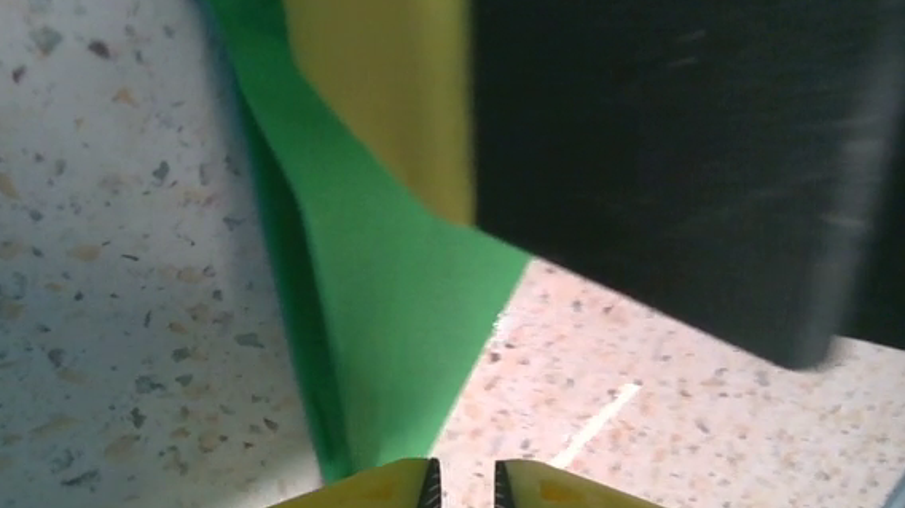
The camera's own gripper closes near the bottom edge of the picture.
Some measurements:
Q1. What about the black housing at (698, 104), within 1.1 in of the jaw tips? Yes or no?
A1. No.

